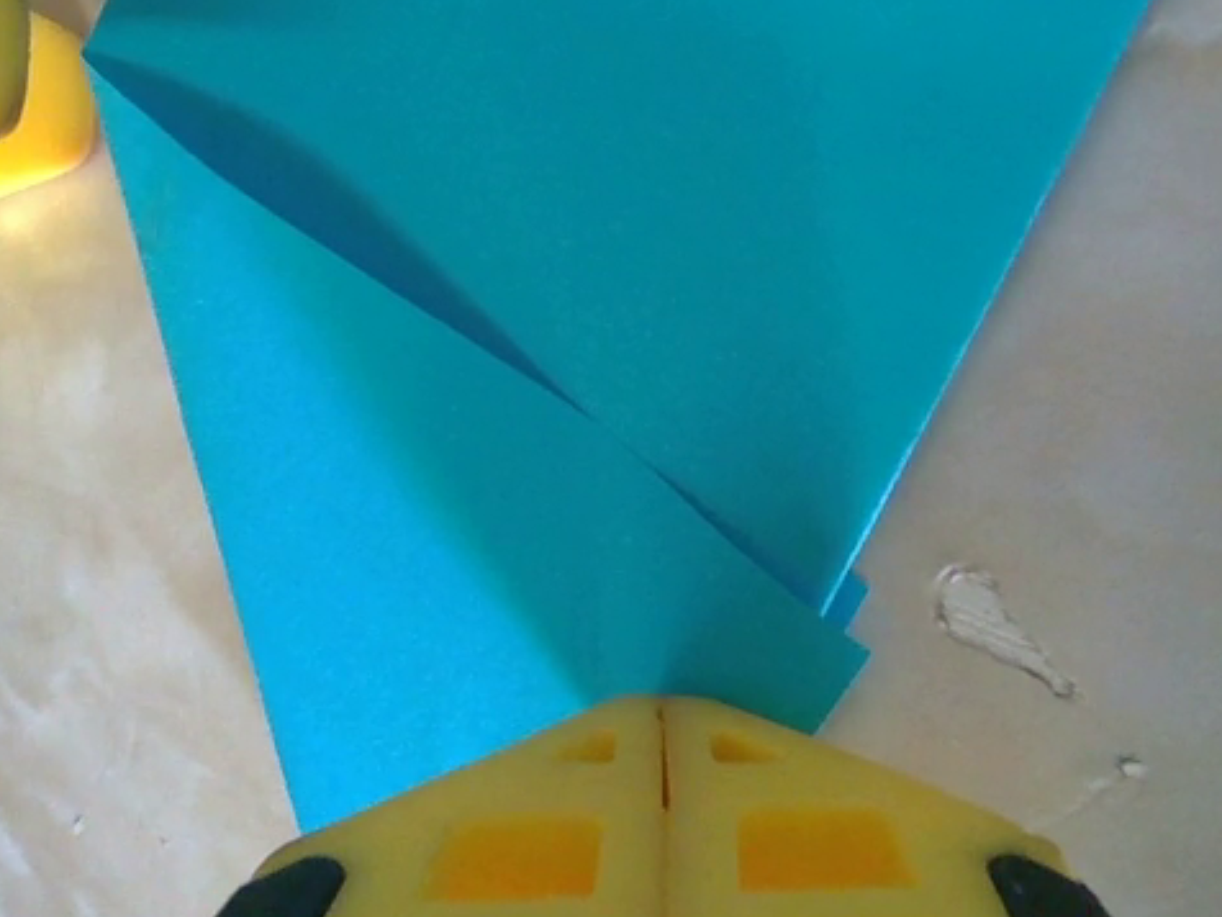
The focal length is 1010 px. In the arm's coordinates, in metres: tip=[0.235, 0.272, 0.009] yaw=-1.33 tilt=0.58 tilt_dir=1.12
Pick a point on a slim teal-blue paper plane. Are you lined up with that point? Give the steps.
Slim teal-blue paper plane: at (594, 114)
Where the gripper would land: (663, 751)
Offset right in the picture ≈ -0.006 m
Offset up in the picture ≈ 0.058 m
Picture right, in the arm's axes = (cos(yaw), sin(yaw)) = (cos(-1.33), sin(-1.33)) = (0.238, -0.971)
Picture up, in the arm's axes = (-sin(yaw), cos(yaw)) = (0.971, 0.238)
Move = offset right · picture right + offset up · picture up = -0.006 · (0.238, -0.971) + 0.058 · (0.971, 0.238) = (0.055, 0.020) m
Goal = tip + move = (0.235, 0.272) + (0.055, 0.020) = (0.290, 0.292) m
Length of the move = √(0.055² + 0.020²) = 0.059 m
Lined up (within 0.02 m)? 0.059 ≥ 0.02, so no
